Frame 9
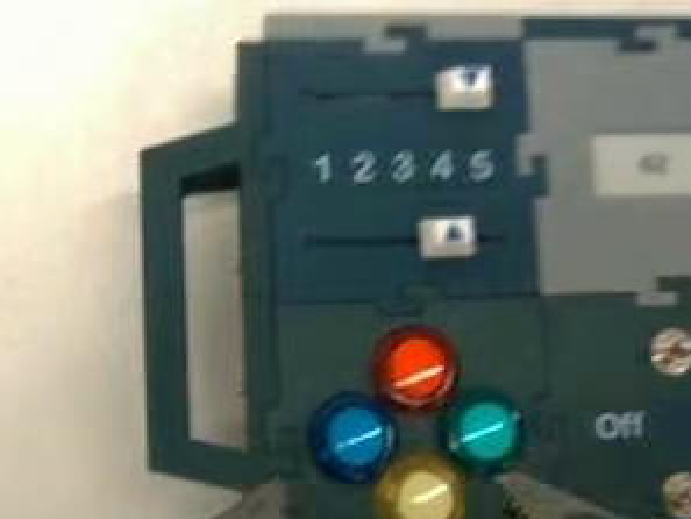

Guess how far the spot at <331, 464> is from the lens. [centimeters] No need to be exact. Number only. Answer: 35
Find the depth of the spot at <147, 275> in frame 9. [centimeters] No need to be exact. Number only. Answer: 37
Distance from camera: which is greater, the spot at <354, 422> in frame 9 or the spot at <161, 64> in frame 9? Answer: spot at <161, 64> in frame 9
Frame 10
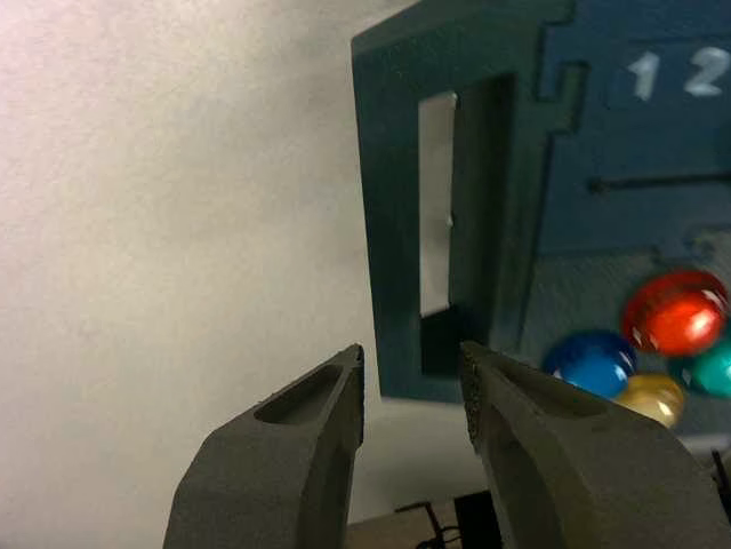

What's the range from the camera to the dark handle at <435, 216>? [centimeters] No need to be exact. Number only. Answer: 23
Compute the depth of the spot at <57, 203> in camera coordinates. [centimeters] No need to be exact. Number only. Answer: 22
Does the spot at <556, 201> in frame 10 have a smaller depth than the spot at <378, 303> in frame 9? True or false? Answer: True
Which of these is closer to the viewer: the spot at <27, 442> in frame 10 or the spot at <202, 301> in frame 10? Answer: spot at <202, 301> in frame 10
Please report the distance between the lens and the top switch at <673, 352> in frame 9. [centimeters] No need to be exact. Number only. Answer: 38
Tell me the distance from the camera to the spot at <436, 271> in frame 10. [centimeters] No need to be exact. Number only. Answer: 25
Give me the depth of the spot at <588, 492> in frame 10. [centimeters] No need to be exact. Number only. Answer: 7
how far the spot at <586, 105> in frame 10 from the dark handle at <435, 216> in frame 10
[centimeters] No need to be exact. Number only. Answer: 12
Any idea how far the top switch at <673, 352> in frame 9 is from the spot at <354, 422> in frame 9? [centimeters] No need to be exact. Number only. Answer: 13
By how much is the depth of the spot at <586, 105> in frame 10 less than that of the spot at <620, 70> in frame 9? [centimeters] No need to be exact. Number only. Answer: 28
